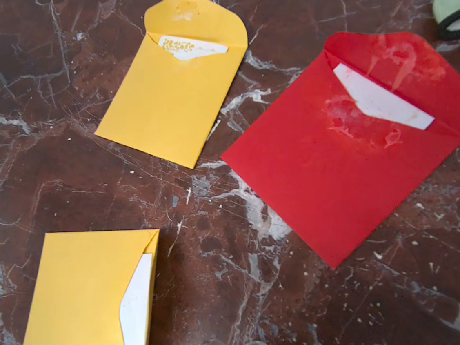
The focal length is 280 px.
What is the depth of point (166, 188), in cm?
22.2
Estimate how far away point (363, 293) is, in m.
0.163
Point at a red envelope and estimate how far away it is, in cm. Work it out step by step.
Position in the image: (333, 164)
Edges: (300, 75), (413, 189)
Size in the image = √((413 - 300)² + (189 - 75)²) = 161 px
Actual size ≈ 10.9 cm
Depth = focal length × actual size / size in the image = 280 × 10.9 / 161 = 19.0 cm
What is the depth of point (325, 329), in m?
0.163
